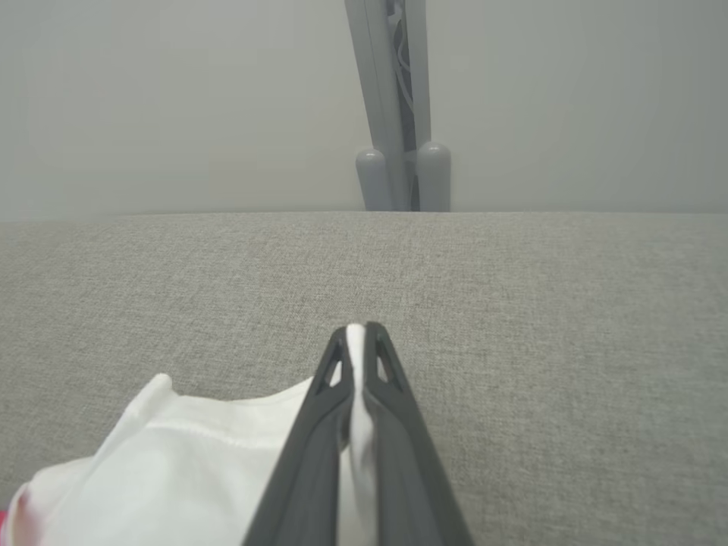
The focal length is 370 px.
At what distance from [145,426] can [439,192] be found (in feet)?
1.340

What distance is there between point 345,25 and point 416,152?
14.8 centimetres

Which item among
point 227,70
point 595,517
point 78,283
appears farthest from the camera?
point 227,70

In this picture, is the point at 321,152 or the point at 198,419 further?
the point at 321,152

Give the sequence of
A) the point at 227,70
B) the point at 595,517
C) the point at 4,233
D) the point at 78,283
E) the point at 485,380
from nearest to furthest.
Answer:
the point at 595,517 < the point at 485,380 < the point at 78,283 < the point at 4,233 < the point at 227,70

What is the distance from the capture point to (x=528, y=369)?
157 mm

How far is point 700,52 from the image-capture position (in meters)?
0.299

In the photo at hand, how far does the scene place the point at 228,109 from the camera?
424mm

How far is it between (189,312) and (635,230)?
236mm

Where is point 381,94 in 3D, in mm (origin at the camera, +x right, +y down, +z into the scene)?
(18, -185, 386)

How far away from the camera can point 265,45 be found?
36.3 cm

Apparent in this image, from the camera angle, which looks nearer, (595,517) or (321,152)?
(595,517)

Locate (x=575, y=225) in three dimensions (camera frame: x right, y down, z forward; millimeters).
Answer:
(112, -25, 201)

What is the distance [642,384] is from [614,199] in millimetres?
353

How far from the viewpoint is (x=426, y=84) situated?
0.370m

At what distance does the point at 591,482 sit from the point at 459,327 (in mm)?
74

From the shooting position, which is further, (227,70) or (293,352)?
(227,70)

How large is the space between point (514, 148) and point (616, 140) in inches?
3.75

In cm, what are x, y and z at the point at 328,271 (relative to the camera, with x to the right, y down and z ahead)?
(-2.0, -0.1, 21.0)

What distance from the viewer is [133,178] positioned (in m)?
0.538

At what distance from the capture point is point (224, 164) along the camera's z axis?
1.602 ft

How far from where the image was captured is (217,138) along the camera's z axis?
0.457 m

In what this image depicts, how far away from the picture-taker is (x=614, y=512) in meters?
0.121
